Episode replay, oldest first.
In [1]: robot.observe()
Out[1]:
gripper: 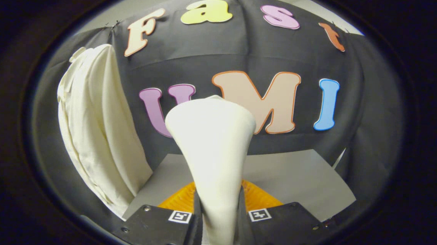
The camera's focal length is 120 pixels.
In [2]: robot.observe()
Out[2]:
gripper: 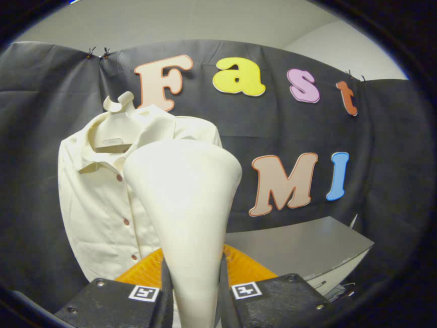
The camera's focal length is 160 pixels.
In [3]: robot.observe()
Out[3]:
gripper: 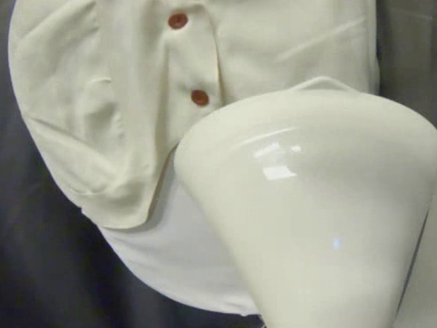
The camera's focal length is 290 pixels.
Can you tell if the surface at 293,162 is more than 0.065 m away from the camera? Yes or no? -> yes
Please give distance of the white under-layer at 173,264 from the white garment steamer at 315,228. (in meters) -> The white garment steamer at 315,228 lies at a distance from the white under-layer at 173,264 of about 0.285 m.
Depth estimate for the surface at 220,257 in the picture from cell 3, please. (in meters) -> The distance from the camera to the surface at 220,257 in the picture from cell 3 is 0.303 m.
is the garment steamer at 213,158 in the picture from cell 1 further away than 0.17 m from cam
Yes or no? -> no
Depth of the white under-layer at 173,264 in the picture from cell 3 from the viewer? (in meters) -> From the lens, the white under-layer at 173,264 in the picture from cell 3 is about 0.337 m away.
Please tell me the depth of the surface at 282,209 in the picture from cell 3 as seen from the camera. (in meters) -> The range from the camera to the surface at 282,209 in the picture from cell 3 is 0.100 m.
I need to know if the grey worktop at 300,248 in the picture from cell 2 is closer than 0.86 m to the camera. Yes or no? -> yes
